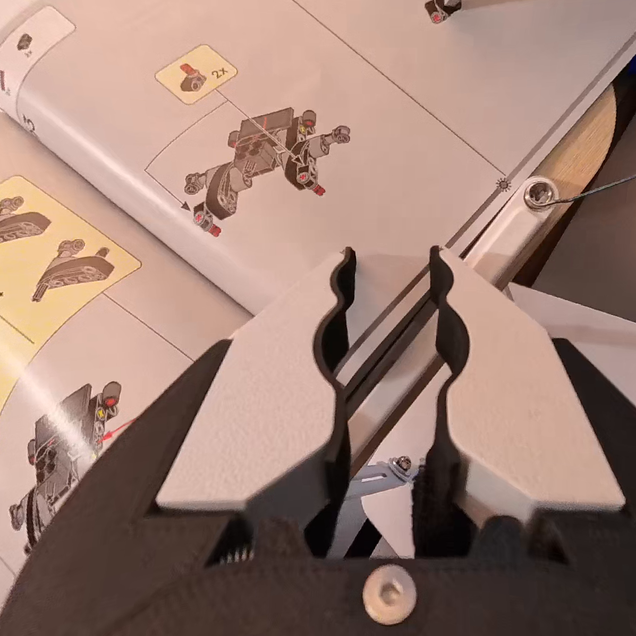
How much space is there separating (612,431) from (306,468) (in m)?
0.052

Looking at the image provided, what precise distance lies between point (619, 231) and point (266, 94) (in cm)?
28.2

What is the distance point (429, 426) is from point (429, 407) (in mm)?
16

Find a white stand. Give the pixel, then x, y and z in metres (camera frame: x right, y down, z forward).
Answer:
(518,228), at (0.076, -0.034, 0.149)

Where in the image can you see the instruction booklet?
(270,52)

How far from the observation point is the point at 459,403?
7.6 centimetres

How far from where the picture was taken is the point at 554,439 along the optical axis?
0.218ft

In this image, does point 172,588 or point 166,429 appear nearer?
point 172,588

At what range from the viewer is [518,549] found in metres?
0.054

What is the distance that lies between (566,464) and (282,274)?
0.113 metres

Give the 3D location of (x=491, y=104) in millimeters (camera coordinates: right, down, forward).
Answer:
(71, -87, 160)

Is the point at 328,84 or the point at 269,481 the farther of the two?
the point at 328,84

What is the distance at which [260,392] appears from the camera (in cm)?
8.4

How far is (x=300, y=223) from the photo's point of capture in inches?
6.24

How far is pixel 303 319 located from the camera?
0.334 feet

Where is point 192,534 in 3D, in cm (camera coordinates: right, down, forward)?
(-1.6, 2.9, 6.4)

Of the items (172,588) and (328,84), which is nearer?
(172,588)

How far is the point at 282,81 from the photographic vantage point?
16.9 centimetres

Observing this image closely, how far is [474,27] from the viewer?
0.165 meters
